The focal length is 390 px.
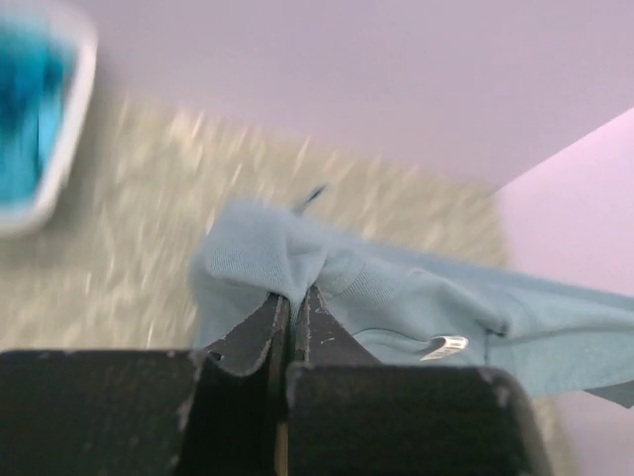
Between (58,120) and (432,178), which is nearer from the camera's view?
(58,120)

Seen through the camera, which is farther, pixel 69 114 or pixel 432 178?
pixel 432 178

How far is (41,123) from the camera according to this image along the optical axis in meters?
0.376

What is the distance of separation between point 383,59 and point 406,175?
28.1 centimetres

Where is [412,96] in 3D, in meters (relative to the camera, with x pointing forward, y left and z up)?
(0.613, -0.154, 0.228)

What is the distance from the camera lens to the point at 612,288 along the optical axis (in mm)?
682

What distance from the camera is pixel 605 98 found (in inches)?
25.99

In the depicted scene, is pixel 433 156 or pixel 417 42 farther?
pixel 433 156

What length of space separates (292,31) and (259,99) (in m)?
0.125

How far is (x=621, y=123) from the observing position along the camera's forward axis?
2.288 ft

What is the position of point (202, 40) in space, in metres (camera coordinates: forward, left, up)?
(0.486, 0.143, 0.253)

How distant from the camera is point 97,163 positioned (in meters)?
0.492

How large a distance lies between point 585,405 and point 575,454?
0.295 ft

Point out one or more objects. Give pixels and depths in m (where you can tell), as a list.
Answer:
- cloth (396, 298): 0.183 m
- white neck label (445, 345)

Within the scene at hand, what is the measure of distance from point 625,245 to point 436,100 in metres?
0.423

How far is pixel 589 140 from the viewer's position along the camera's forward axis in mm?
742

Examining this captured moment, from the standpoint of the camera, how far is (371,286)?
0.173 metres

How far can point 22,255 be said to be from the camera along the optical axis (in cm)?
41.3
